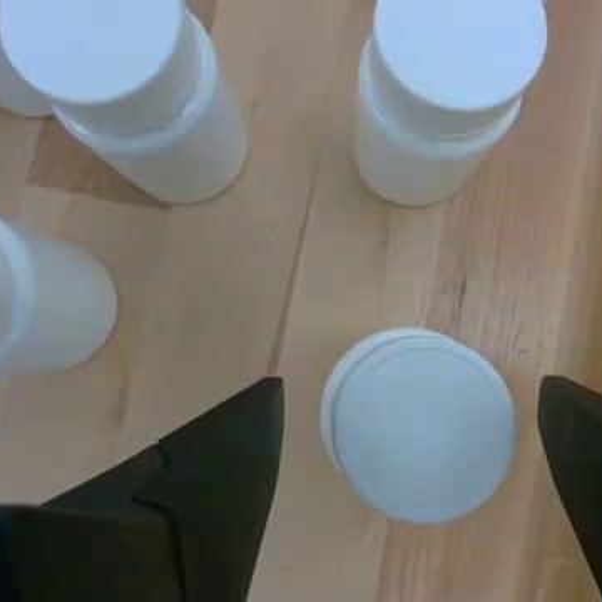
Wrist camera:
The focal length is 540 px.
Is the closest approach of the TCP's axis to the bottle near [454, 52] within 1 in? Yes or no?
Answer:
no
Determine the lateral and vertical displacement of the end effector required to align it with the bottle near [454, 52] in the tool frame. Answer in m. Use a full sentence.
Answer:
To center the bottle near [454, 52] on the tool axis, the gripper moves 0.008 m right and 0.065 m up.
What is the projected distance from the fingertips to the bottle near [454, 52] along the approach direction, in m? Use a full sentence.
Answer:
The forward distance from the fingertips along the tool axis to the bottle near [454, 52] is 0.023 m.
